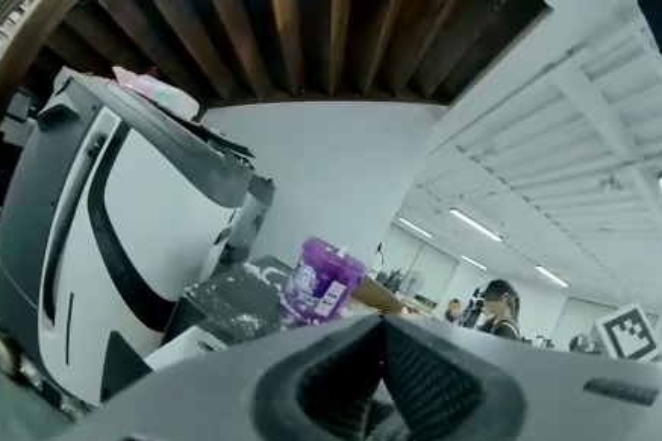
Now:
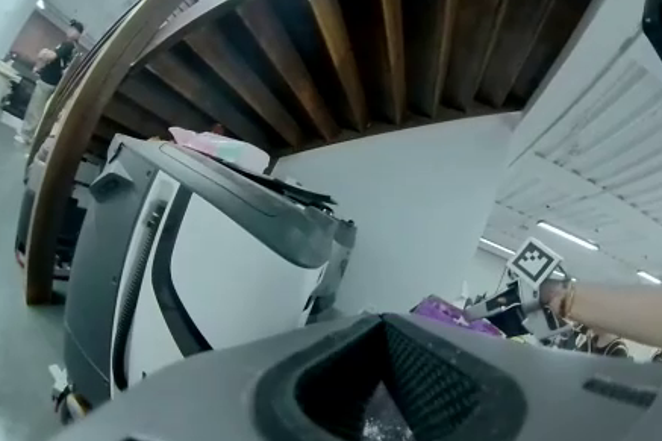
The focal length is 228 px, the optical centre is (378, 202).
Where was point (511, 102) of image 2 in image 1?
[439, 96]
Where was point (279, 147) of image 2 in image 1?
[210, 98]
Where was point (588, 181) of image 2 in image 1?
[499, 179]
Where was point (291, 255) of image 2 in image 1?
[209, 193]
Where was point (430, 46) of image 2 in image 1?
[372, 30]
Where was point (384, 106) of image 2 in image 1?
[320, 76]
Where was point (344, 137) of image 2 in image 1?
[276, 98]
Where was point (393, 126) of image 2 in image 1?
[325, 96]
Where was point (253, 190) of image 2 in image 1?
[182, 133]
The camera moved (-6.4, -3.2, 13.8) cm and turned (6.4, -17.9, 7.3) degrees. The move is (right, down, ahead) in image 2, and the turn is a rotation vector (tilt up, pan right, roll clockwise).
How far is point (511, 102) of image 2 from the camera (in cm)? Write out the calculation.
In image 1: (439, 96)
Lens distortion: too large to triangulate
Estimated depth ≈ 163.4 cm
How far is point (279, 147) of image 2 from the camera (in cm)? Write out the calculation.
In image 1: (210, 98)
Lens distortion: too large to triangulate
Estimated depth ≈ 180.9 cm
